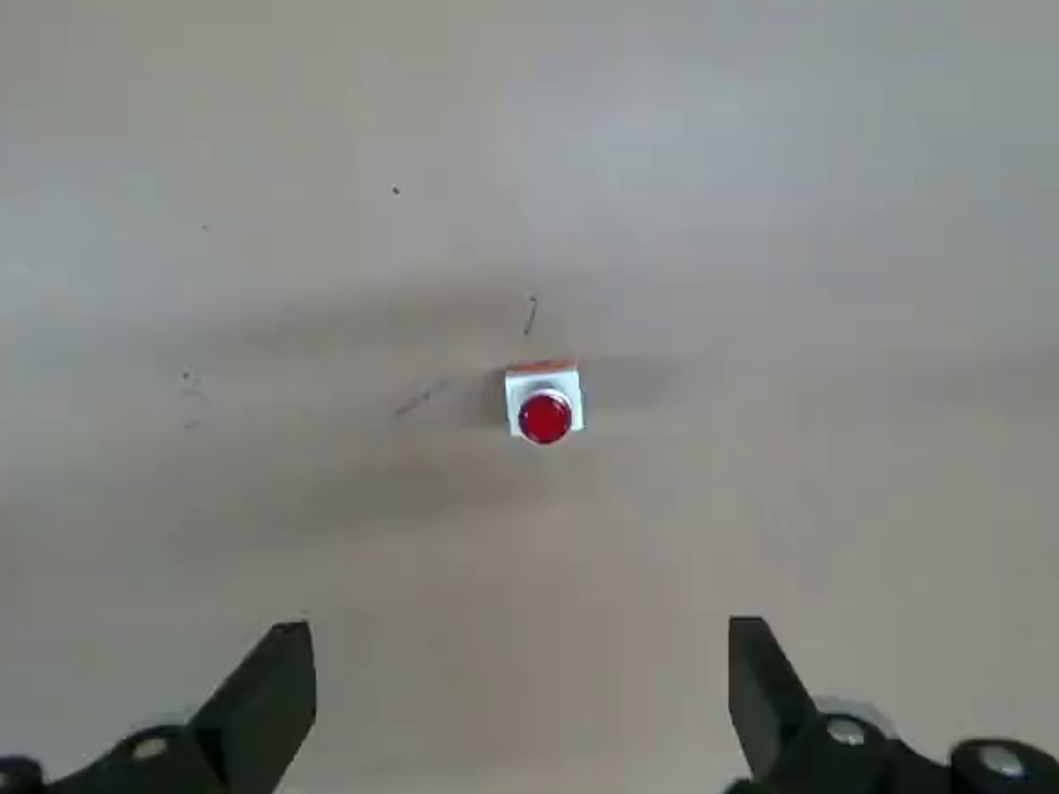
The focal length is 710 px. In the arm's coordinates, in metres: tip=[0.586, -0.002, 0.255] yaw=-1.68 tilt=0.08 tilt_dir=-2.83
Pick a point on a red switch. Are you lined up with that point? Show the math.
Red switch: at (545, 415)
Going straight down, the gripper lands at: (537, 427)
Gap right in the picture ~ 0.005 m
Gap up in the picture ~ 0.005 m
Picture right, in the arm's axes = (cos(yaw), sin(yaw)) = (cos(-1.68), sin(-1.68)) = (-0.109, -0.994)
Picture up, in the arm's axes = (-sin(yaw), cos(yaw)) = (0.994, -0.109)
Move = gap right * picture right + gap up * picture up = 0.005 * (-0.109, -0.994) + 0.005 * (0.994, -0.109) = (0.004, -0.006) m
Target = tip + move = (0.586, -0.002) + (0.004, -0.006) = (0.590, -0.008) m
Length of the move = sqrt(0.004**2 + (-0.006)**2) = 0.007 m
Lined up (within 0.02 m)? 0.007 < 0.02, so yes
